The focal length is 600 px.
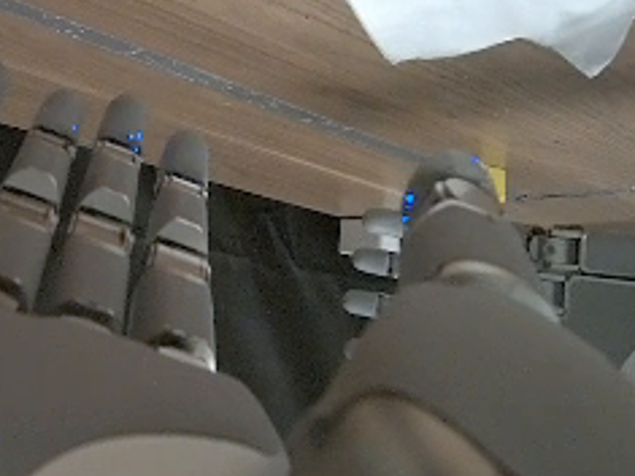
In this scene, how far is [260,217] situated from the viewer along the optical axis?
0.80 meters

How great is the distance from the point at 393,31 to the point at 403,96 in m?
0.11

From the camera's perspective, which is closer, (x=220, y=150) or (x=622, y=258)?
(x=622, y=258)

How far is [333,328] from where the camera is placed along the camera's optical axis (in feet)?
2.93

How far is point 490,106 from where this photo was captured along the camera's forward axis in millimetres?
419

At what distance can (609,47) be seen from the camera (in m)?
0.29

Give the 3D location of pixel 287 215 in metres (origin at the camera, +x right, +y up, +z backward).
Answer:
(-0.046, 0.029, -0.840)

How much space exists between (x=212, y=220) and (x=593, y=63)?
1.658ft

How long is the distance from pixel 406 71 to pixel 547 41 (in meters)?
0.08

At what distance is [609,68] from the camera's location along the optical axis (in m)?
0.35

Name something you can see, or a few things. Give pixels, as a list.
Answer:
- small yellow block (495,174)

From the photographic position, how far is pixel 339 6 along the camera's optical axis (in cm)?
29.2

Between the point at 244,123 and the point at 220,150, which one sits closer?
the point at 244,123

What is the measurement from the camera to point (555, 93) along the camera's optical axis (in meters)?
0.39

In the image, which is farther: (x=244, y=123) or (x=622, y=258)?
(x=244, y=123)

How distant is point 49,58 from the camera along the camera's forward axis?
14.18 inches

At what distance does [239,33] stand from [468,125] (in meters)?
0.20

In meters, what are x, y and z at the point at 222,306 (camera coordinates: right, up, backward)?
(-0.119, -0.078, -0.744)
